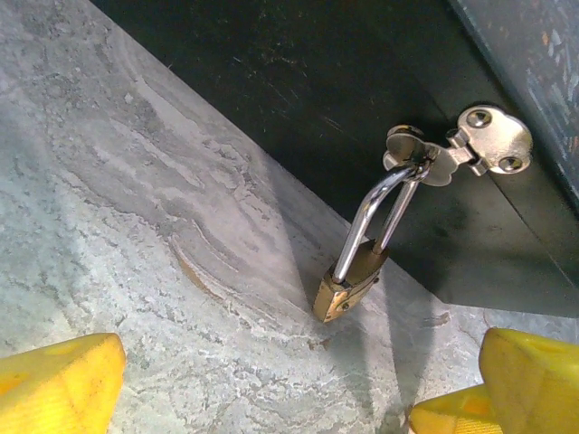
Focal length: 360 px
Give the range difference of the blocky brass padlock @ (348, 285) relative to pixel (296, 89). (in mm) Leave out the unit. 23
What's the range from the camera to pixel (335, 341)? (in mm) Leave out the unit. 149
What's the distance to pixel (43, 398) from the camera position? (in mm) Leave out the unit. 67
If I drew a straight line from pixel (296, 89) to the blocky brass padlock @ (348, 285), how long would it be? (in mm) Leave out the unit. 67
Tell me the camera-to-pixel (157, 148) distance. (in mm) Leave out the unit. 114
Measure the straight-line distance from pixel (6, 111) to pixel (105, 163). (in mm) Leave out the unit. 26
